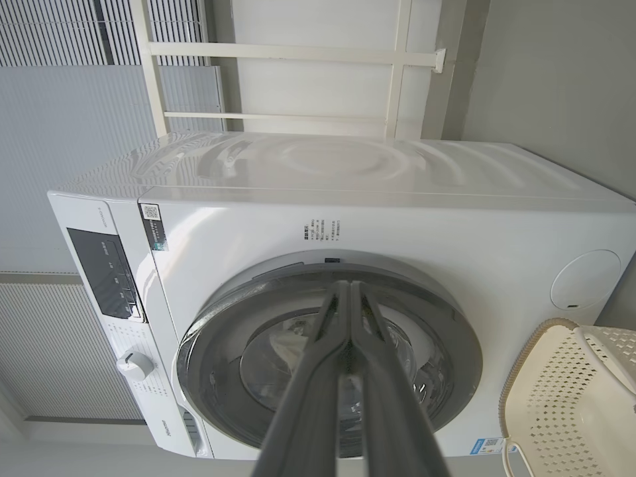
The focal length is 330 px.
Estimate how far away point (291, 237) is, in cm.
40.4
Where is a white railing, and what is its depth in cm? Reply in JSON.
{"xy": [395, 57], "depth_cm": 96.4}
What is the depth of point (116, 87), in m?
1.024
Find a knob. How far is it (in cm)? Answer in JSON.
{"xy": [136, 366], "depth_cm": 50.8}
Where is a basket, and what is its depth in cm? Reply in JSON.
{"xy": [613, 413], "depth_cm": 50.1}
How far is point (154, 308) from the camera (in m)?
0.459
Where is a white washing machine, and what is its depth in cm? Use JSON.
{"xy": [224, 220], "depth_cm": 39.1}
